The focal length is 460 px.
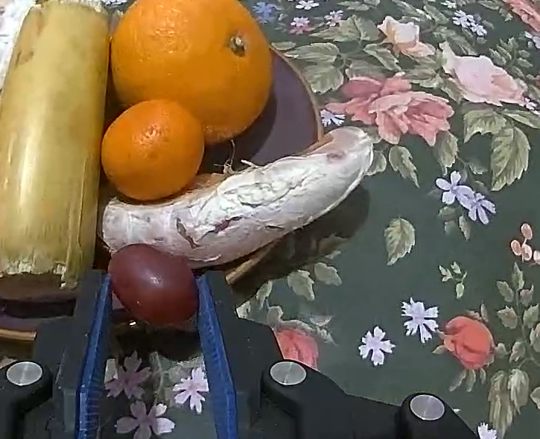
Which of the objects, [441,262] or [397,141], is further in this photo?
[397,141]

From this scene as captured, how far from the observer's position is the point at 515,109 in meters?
0.21

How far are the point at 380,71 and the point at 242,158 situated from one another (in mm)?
103

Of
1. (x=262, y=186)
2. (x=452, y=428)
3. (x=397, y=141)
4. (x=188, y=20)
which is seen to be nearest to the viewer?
(x=452, y=428)

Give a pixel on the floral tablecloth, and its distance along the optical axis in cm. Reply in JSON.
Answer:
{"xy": [461, 166], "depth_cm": 18.8}

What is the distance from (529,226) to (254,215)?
130mm

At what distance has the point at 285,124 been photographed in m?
0.18

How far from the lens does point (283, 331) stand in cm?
14.2

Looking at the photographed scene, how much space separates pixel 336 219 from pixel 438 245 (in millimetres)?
40

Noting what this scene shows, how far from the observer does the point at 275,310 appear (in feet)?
0.48

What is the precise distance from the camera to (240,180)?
0.13 meters

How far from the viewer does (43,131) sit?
0.12m

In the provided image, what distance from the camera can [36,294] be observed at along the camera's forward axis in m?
0.12

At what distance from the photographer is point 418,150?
0.19 metres

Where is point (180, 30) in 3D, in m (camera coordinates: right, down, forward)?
(-0.029, -0.065, 0.147)

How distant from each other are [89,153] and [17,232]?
0.03 meters

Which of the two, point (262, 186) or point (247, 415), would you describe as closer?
point (247, 415)

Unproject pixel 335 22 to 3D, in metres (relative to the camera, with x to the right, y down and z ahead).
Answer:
(0.044, -0.116, 0.261)
